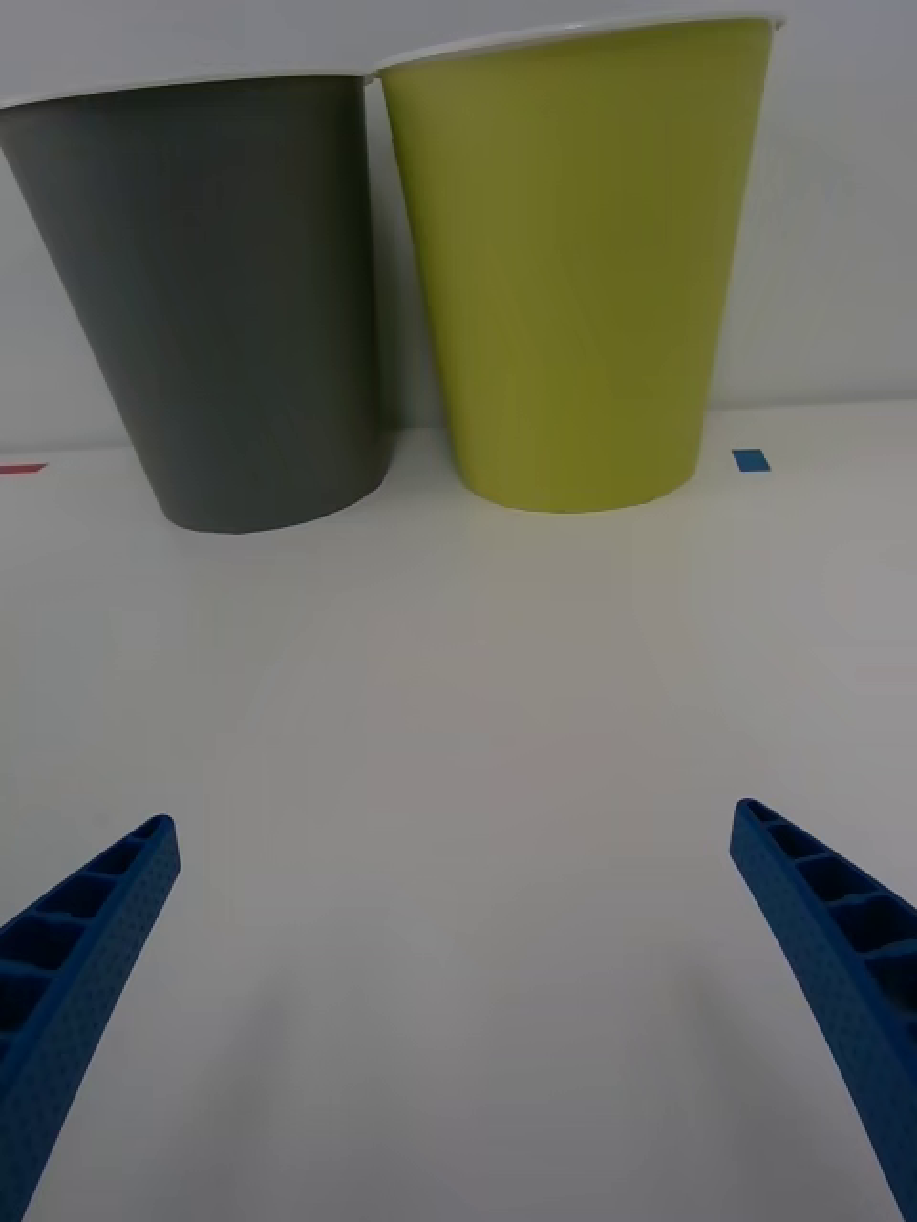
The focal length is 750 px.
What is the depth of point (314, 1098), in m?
0.184
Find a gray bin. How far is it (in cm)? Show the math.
Position in the image: (224, 277)
Edges: (179, 85), (207, 529)
Size in the image = √((207 - 179)² + (529 - 85)²) = 445 px
Physical size ≈ 23.0 cm
Depth = focal length × physical size / size in the image = 750 × 23.0 / 445 = 38.8 cm
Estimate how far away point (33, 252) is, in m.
0.548
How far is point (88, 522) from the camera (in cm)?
50.3
